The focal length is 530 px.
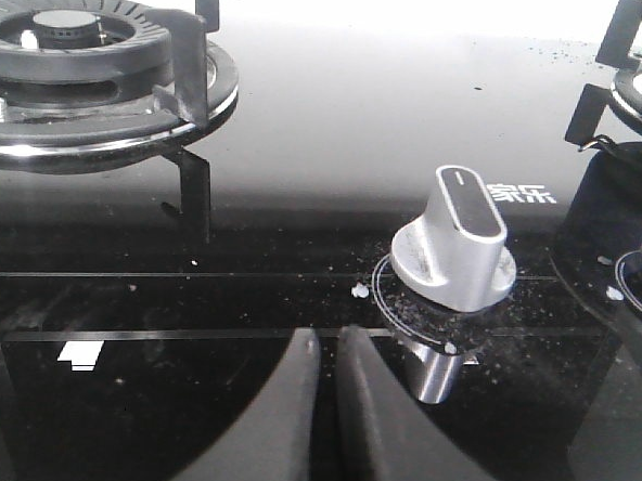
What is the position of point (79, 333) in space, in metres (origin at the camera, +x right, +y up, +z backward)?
(-0.073, -0.028, -0.167)

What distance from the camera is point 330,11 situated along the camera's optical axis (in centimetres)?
50.5

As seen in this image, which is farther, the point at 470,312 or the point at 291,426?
the point at 470,312

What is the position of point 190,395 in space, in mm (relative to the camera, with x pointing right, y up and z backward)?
(-36, -43, -151)

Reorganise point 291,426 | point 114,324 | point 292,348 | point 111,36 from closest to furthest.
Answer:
point 291,426, point 292,348, point 114,324, point 111,36

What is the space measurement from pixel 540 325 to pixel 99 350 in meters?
0.143

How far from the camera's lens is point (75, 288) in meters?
0.181

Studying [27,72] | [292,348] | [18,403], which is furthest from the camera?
[27,72]

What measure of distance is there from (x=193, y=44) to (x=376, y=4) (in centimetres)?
37.3

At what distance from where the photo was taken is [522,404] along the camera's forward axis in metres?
0.158

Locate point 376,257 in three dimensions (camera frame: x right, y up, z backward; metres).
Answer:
(0.022, -0.006, -0.207)

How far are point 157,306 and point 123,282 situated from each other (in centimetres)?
1.8

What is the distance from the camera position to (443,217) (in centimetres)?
17.1

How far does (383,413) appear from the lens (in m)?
0.073

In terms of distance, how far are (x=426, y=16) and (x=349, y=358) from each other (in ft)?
1.675

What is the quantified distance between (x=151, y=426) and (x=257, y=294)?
0.056 m

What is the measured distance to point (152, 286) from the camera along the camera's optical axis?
18.5cm

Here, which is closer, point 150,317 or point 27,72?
point 150,317

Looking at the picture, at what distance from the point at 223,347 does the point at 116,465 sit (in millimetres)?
44

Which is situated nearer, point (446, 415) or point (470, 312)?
point (446, 415)

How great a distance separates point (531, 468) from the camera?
14.2 centimetres

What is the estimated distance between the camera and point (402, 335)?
174mm

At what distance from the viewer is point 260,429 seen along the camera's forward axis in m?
0.070
